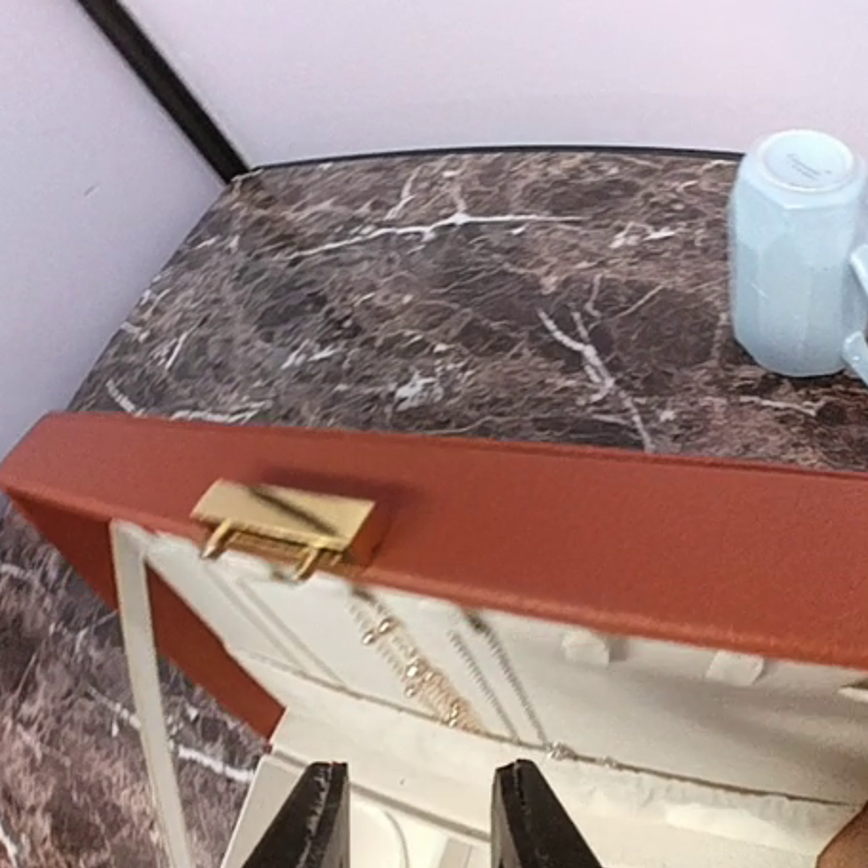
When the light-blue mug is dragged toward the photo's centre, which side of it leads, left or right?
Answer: left
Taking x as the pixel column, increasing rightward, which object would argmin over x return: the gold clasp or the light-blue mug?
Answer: the gold clasp
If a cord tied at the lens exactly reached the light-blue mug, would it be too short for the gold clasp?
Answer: no
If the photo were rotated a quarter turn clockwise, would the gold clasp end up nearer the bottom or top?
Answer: top
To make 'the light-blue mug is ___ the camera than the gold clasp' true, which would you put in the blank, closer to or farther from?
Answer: farther from
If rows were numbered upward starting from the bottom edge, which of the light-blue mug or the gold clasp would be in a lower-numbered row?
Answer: the gold clasp
